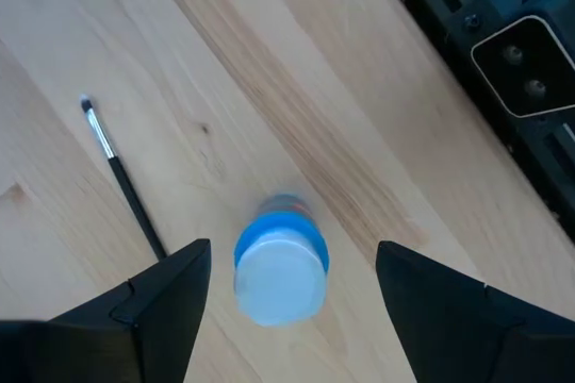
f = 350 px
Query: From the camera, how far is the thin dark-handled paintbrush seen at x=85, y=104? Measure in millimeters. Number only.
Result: 197
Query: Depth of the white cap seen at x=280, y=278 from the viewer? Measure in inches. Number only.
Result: 3.9
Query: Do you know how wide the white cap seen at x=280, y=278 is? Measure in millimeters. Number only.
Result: 26
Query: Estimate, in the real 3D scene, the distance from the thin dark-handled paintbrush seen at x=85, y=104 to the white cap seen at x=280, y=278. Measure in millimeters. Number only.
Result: 163
